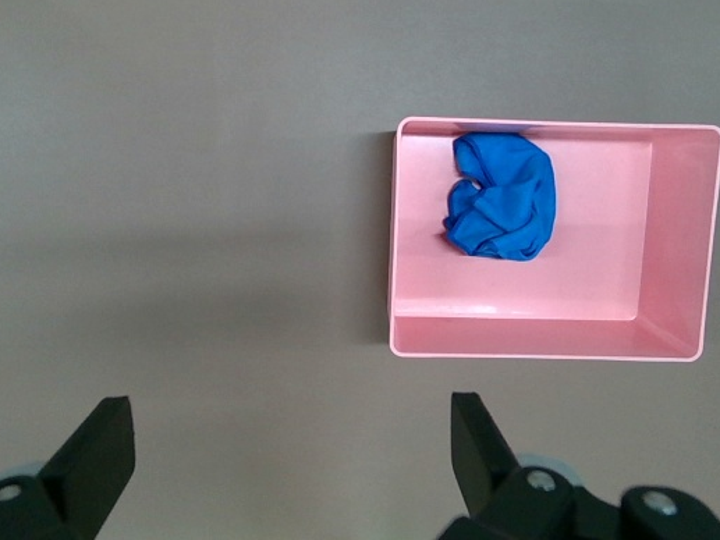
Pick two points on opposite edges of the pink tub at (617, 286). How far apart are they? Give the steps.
Real span ~ 33.2 cm
Edges: (392, 236), (711, 245)
Span in pixels = sqrt((711 - 392)**2 + (245 - 236)**2) = 319 px
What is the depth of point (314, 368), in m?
0.663
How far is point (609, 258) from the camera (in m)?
0.643
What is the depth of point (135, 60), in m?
0.619
